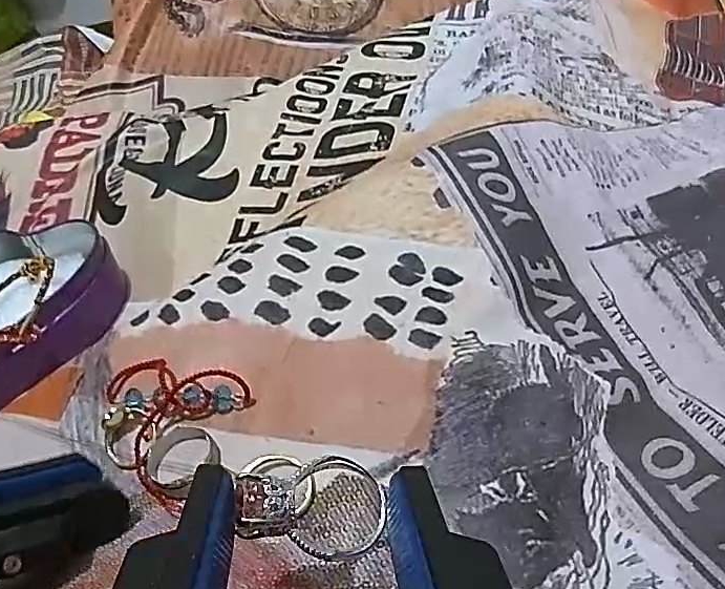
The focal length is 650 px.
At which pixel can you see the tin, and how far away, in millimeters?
[71, 312], 263 millimeters

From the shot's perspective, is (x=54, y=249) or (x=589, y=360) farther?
(x=54, y=249)

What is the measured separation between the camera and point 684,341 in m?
0.205

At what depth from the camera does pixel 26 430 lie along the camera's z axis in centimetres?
19.6

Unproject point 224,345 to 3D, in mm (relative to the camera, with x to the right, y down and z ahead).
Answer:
(-45, 16, 206)

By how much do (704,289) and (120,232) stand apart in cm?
28.1

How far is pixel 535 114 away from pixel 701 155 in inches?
3.39

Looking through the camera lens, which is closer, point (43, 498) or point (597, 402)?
point (43, 498)

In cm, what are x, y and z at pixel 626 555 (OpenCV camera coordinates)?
(6.6, 6.3, 14.1)

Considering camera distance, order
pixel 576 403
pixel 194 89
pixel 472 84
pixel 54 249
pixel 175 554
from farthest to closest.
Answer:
pixel 194 89
pixel 472 84
pixel 54 249
pixel 576 403
pixel 175 554

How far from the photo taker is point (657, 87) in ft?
1.144

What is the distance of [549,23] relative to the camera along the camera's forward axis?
1.320ft

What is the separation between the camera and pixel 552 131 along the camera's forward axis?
275 millimetres

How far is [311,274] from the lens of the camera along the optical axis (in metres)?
0.224

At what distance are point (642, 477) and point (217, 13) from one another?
56.5cm

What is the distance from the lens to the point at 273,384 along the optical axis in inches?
7.60

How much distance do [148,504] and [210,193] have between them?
196 millimetres

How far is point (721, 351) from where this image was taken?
20.0 cm
